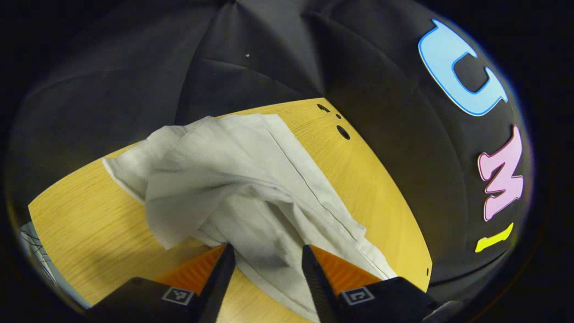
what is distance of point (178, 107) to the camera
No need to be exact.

39 cm.

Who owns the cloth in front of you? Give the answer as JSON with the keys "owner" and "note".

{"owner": null, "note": "can't tell from the photo"}

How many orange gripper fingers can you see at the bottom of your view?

Two orange fingers

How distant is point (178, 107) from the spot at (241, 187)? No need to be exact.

39 cm.

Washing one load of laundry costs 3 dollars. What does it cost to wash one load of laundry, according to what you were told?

3 dollars

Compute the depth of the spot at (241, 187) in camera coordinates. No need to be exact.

15 cm.

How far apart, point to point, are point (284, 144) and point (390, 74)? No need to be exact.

38 cm.

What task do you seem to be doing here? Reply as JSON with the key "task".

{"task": "handling or folding a pale cloth on a wooden surface"}

